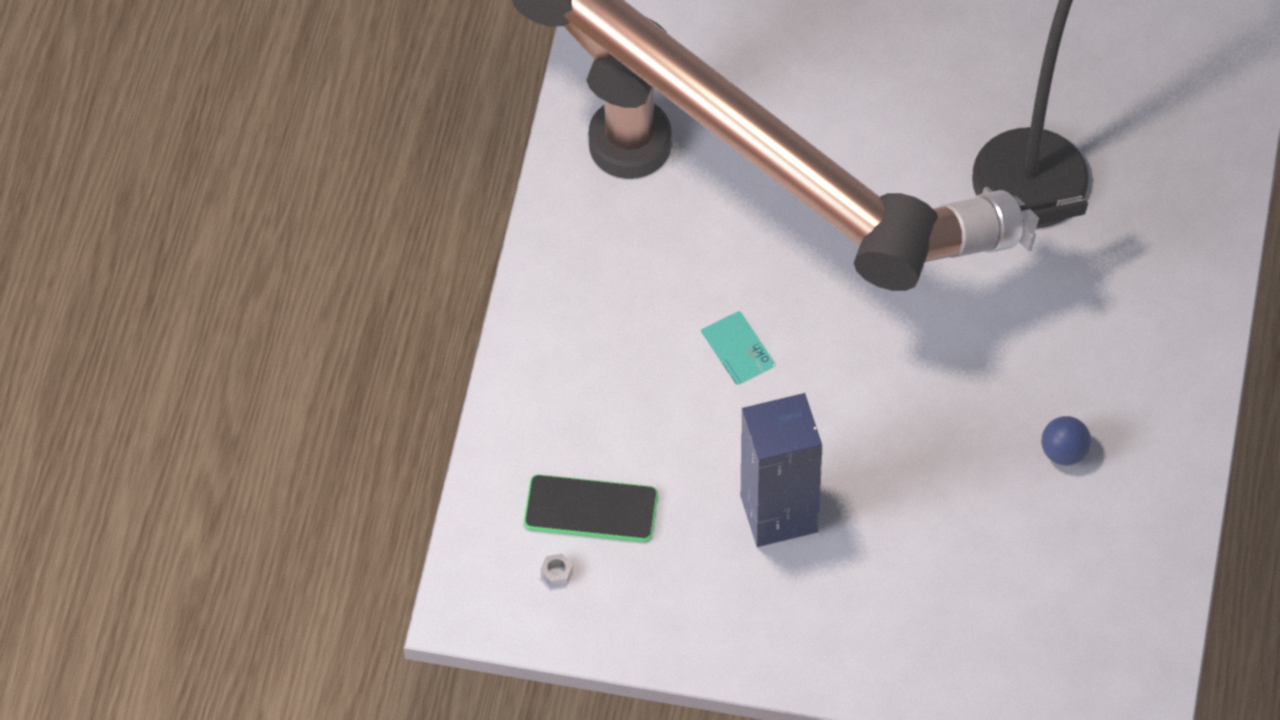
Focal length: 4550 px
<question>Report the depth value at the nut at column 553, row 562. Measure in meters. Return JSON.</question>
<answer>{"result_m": 5.10}</answer>
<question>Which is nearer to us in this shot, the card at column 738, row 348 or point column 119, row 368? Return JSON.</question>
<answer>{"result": "card at column 738, row 348"}</answer>
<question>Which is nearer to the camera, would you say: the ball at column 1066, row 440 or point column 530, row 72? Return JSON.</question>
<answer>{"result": "ball at column 1066, row 440"}</answer>
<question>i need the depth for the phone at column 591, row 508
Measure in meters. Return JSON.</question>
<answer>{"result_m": 5.14}</answer>
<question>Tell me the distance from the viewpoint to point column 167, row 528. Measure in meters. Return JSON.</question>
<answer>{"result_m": 6.12}</answer>
